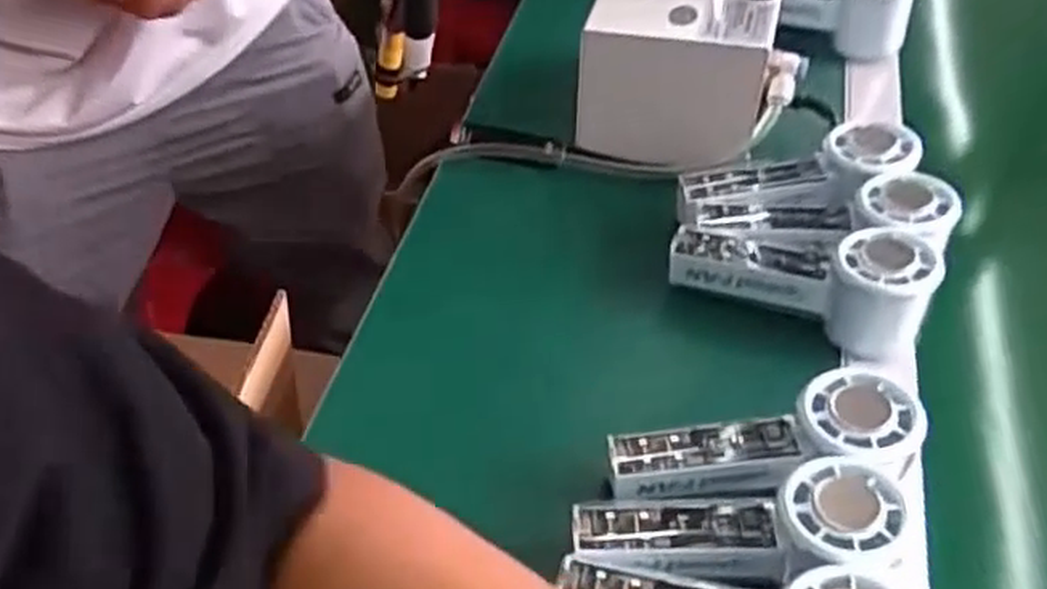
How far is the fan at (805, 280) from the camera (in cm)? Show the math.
Edge pixels: (676, 231), (920, 331)
Physical size ≈ 16.1 cm
Size in the image = √((920 − 676)² + (331 − 231)²) = 264 px
Focal length ≈ 910 px
Depth = focal length × physical size / size in the image = 910 × 16.1 / 264 = 55.5 cm
